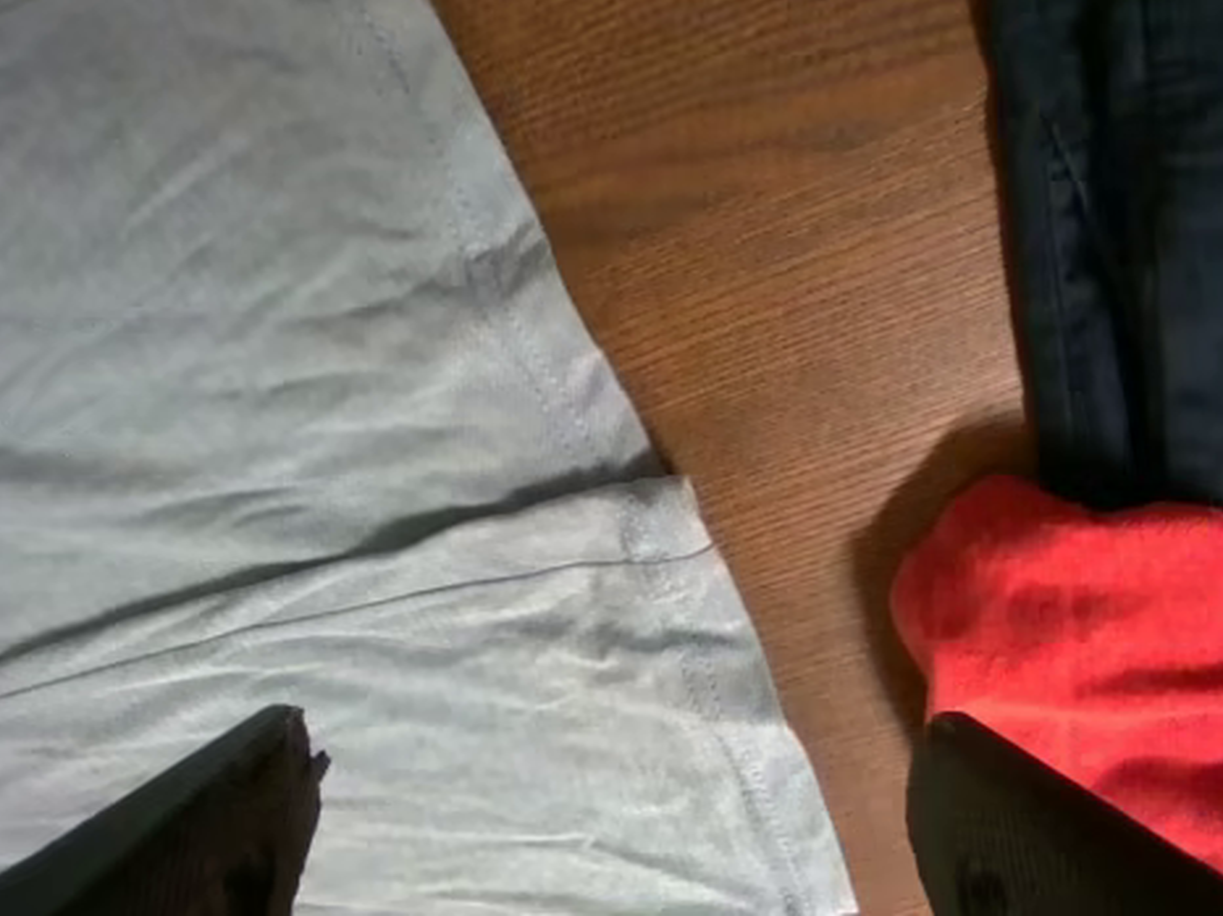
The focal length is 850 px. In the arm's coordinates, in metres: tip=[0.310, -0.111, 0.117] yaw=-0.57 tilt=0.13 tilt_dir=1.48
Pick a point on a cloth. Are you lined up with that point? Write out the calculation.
Cloth: pixel (1187, 93)
Where the gripper would land: (646, 426)
Gap right in the picture ~ 0.104 m
Gap up in the picture ~ 0.077 m
Picture right, in the arm's axes = (cos(yaw), sin(yaw)) = (cos(-0.57), sin(-0.57)) = (0.842, -0.540)
Picture up, in the arm's axes = (-sin(yaw), cos(yaw)) = (0.540, 0.842)
Move = gap right * picture right + gap up * picture up = 0.104 * (0.842, -0.540) + 0.077 * (0.540, 0.842) = (0.129, 0.009) m
New position = tip + move = (0.310, -0.111) + (0.129, 0.009) = (0.439, -0.102) m
Distance to move = sqrt(0.129**2 + 0.009**2) = 0.129 m
Lined up (within 0.02 m)? 0.129 >= 0.02, so no
